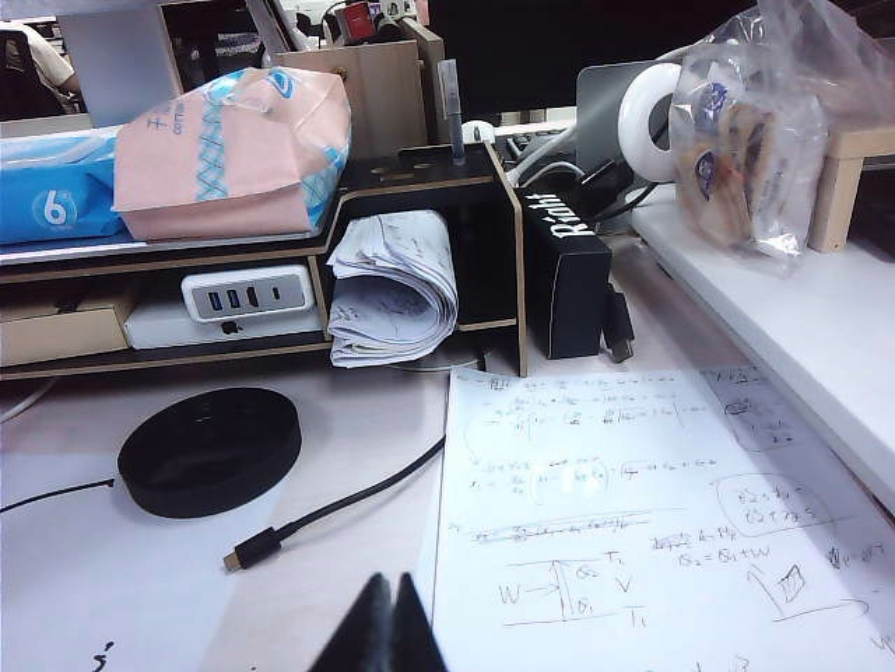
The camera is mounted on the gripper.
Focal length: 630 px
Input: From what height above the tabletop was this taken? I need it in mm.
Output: Approximately 236 mm
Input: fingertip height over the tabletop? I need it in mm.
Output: Approximately 158 mm
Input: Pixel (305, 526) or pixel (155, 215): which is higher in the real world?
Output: Pixel (155, 215)
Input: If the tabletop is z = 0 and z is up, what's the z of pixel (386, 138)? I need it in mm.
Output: Approximately 123 mm
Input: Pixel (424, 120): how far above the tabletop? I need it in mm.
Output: Approximately 135 mm
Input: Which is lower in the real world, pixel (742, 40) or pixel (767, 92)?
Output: Pixel (767, 92)
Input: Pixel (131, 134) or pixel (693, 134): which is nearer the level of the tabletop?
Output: Pixel (693, 134)
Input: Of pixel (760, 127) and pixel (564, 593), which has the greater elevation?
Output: Pixel (760, 127)
